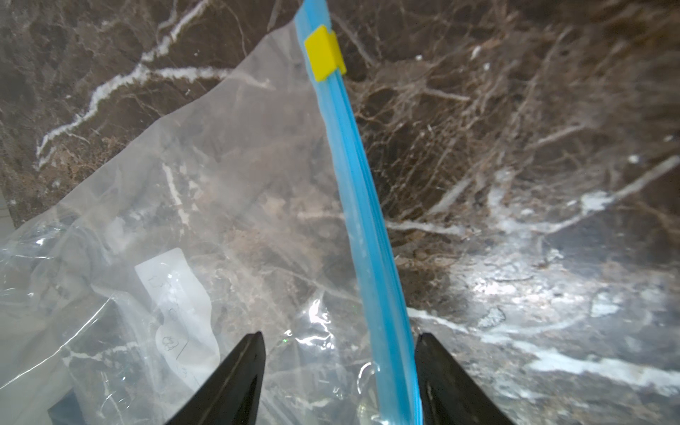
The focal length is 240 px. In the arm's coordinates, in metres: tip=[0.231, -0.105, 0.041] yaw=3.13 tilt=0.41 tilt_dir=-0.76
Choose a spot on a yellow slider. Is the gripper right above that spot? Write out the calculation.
Yellow slider: pixel (324, 51)
Where the gripper would land: (357, 300)
Error right in the image ≈ -0.010 m
Error up in the image ≈ 0.108 m
Image right, in the arm's axes = (cos(yaw), sin(yaw)) = (cos(3.13), sin(3.13)) = (-1.000, 0.012)
Image up, in the arm's axes = (-sin(yaw), cos(yaw)) = (-0.012, -1.000)
Move = error right × image right + error up × image up = -0.010 × (-1.000, 0.012) + 0.108 × (-0.012, -1.000) = (0.009, -0.108) m
New position = tip + move = (0.231, -0.105) + (0.009, -0.108) = (0.240, -0.213) m
Distance to move = √(0.009² + (-0.108)²) = 0.108 m
Lined up (within 0.02 m)? 0.108 ≥ 0.02, so no
